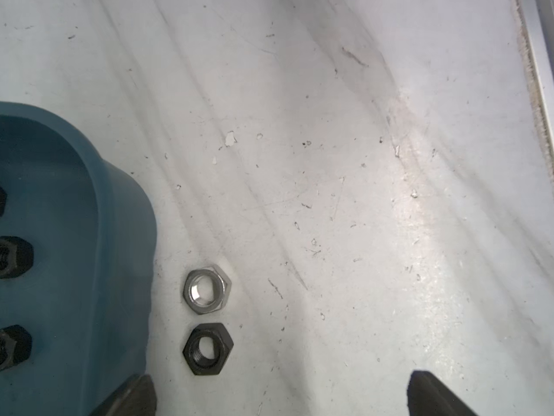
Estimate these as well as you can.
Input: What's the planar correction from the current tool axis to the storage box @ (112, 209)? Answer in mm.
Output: 59 left, then 41 up
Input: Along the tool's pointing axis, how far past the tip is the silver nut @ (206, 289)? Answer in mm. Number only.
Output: 71
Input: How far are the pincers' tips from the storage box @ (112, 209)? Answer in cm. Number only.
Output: 8.1
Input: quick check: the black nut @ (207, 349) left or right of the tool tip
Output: left
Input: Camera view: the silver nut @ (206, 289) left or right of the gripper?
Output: left
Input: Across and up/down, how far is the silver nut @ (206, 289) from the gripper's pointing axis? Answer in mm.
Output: 36 left, then 23 down
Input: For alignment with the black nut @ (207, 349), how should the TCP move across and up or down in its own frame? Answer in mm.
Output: 34 left, then 48 down
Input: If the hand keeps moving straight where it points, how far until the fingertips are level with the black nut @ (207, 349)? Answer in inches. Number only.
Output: 2.1
